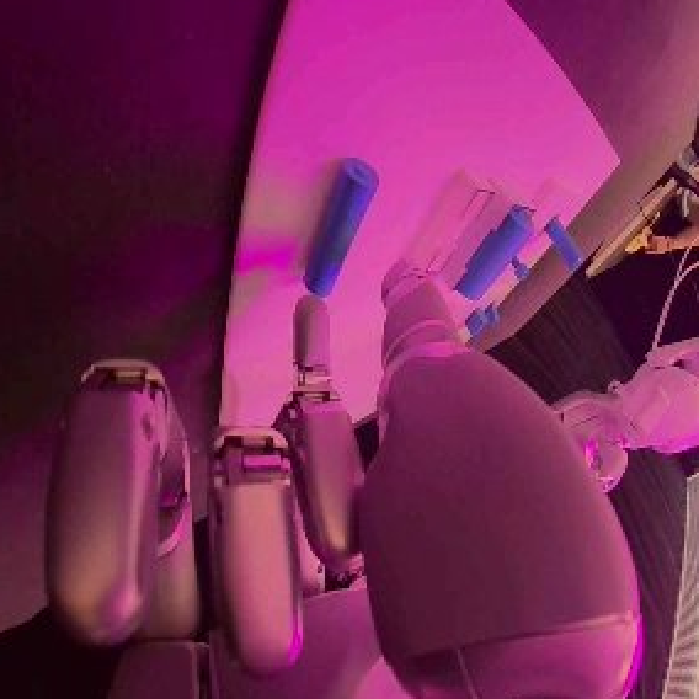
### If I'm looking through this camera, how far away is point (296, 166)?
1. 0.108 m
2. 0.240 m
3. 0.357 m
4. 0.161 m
1. 0.108 m

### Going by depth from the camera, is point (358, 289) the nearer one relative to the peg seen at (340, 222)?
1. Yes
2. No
2. No

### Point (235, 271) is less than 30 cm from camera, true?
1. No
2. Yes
2. Yes

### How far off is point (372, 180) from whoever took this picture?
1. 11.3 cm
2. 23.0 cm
1. 11.3 cm

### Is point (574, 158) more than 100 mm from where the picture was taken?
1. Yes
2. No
1. Yes

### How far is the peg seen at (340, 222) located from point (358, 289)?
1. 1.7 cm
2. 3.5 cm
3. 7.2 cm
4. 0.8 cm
3. 7.2 cm

